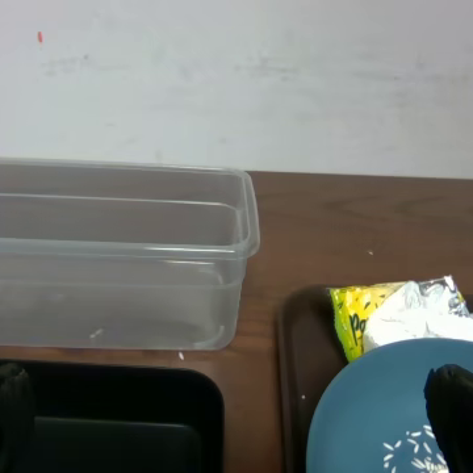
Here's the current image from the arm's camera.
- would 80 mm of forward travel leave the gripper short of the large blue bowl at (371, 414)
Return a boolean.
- True
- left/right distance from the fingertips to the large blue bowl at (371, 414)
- Right: 8.6 cm.
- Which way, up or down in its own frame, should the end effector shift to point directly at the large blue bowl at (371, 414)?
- Down.
